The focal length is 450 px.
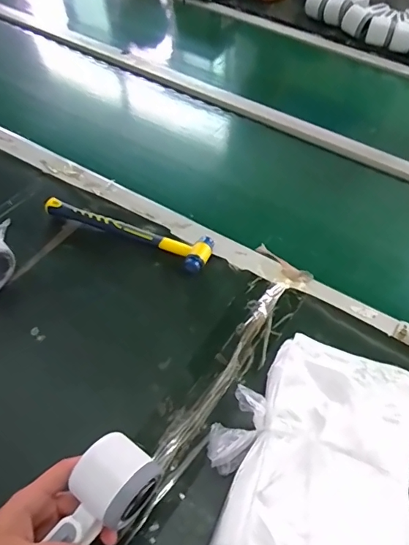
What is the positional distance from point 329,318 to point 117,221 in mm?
320

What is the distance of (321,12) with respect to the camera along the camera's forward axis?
3.669ft

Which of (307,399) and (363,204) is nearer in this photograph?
(307,399)

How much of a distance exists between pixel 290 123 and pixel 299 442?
66.7 cm

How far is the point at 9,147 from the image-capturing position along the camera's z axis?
2.606ft

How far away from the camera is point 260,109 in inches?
35.29

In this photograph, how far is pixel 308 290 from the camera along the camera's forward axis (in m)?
0.59

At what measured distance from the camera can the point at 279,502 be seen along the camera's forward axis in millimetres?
373

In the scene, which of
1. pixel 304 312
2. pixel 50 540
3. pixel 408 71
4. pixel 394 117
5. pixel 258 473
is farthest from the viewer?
pixel 394 117

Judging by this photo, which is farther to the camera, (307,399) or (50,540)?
(307,399)

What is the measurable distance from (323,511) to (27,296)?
0.42 meters

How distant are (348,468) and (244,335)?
19.8 centimetres

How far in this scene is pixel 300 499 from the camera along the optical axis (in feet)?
1.23

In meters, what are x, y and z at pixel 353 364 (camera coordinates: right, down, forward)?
(0.157, 0.098, 0.460)

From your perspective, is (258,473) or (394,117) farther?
(394,117)

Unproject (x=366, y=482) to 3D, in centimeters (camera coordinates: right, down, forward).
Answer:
(14.8, 19.2, 39.2)

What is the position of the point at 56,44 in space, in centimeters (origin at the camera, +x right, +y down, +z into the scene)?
(-32.0, -49.7, 104.3)

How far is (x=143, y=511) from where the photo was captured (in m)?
0.42

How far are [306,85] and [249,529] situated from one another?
5.375ft

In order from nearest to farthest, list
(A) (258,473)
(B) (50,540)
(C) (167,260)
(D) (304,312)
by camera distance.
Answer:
(B) (50,540) < (A) (258,473) < (D) (304,312) < (C) (167,260)

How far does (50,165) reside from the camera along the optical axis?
2.485 feet

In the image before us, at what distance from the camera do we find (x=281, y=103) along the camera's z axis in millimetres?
1731

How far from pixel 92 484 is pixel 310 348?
247mm
